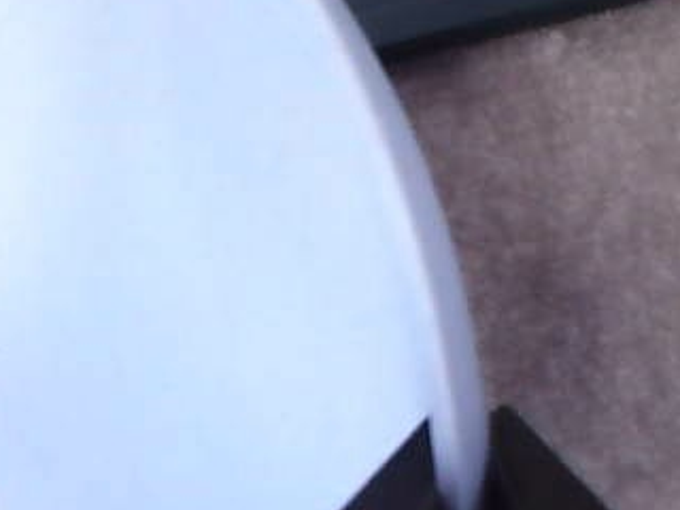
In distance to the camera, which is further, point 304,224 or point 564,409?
point 564,409

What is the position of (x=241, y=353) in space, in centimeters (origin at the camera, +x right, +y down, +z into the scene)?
(-1.6, 1.6, 16.4)

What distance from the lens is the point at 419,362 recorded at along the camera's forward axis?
9.8 centimetres

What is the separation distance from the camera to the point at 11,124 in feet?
0.679

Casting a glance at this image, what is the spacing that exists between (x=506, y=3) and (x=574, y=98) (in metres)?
0.027

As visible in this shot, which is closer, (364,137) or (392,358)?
(364,137)

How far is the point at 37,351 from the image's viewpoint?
0.214m

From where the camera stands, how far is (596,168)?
0.203m

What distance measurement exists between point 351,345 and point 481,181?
3.60 inches

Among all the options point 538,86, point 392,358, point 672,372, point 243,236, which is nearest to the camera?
point 392,358

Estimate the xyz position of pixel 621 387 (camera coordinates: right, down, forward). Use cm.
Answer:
(5.8, 2.8, 19.4)

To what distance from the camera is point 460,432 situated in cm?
9.8

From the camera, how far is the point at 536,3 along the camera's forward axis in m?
0.207

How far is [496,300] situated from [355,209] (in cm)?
8.9

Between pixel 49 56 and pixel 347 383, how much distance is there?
0.309ft

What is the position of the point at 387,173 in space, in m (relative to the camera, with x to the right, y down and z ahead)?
(0.005, -0.008, 0.096)

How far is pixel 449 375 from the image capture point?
0.319 ft

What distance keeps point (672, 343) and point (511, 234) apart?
0.146 ft

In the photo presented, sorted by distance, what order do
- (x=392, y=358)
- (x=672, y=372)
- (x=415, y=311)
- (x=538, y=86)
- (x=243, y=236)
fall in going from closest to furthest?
(x=415, y=311) < (x=392, y=358) < (x=243, y=236) < (x=672, y=372) < (x=538, y=86)

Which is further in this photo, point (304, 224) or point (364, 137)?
point (304, 224)

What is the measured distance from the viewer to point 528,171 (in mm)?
213

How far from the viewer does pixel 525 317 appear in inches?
8.25

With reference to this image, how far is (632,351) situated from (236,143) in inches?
3.67
